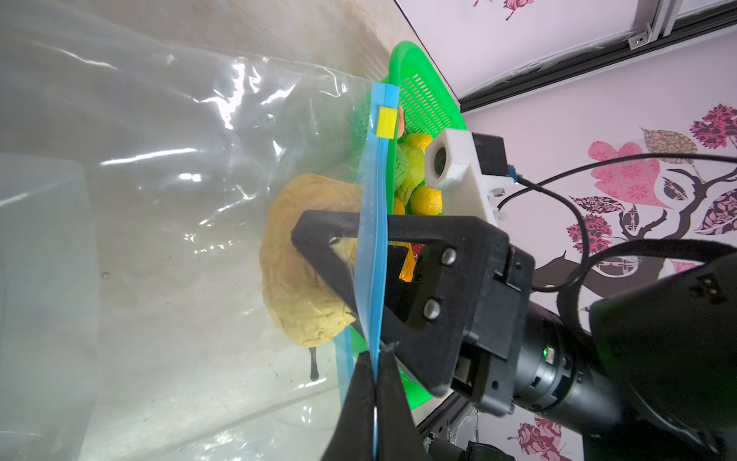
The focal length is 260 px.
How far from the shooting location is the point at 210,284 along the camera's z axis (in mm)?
200

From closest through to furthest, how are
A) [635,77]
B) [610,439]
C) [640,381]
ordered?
[640,381] < [610,439] < [635,77]

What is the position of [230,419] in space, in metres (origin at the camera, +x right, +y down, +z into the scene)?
(-0.114, 0.150, 0.206)

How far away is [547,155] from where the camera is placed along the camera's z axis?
2.164 feet

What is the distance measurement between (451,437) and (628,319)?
545 millimetres

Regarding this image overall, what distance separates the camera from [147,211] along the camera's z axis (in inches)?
6.82

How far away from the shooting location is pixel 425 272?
11.2 cm

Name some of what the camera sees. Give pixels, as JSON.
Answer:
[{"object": "light-blue zipper", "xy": [376, 179]}, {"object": "clear zip-top bag", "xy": [179, 200]}]

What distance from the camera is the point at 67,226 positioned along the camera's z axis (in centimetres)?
14.5

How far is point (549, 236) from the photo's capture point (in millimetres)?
633

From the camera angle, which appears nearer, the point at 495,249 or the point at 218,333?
the point at 495,249

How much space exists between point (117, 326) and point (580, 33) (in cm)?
90.8

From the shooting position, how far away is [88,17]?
0.157 meters

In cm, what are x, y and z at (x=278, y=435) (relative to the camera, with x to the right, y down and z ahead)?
(-8.7, 18.6, 23.6)

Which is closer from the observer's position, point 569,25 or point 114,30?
point 114,30

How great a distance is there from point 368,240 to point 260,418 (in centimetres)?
22.4

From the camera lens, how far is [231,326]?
211 mm

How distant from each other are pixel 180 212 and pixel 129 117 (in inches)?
2.52
